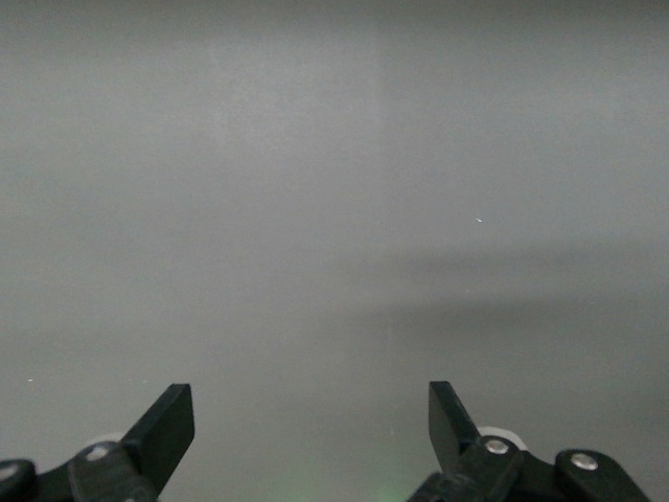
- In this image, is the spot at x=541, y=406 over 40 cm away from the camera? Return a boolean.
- true
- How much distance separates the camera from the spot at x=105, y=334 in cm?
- Roughly 60.4 cm from the viewpoint.
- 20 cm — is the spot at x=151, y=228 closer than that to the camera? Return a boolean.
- false
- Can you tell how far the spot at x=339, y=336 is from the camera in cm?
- That's 58.6 cm.
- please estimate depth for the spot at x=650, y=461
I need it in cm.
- Its depth is about 60.4 cm.
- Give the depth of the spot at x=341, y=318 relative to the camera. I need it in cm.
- Around 58.0 cm.
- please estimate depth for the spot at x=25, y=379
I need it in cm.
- Roughly 62.8 cm.
